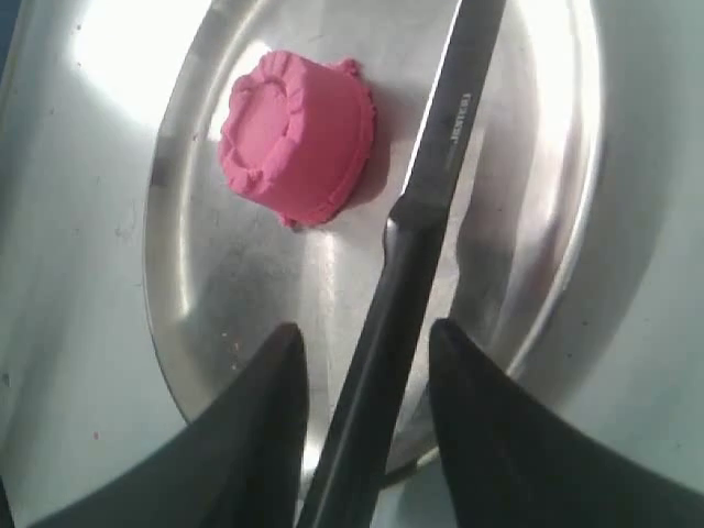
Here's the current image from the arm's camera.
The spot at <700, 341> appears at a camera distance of 12.5 centimetres.
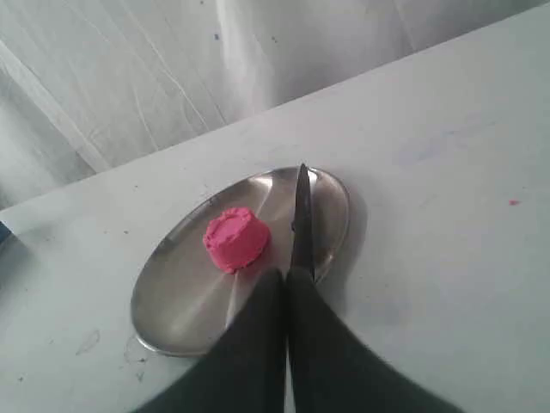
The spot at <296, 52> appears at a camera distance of 77.0 centimetres.
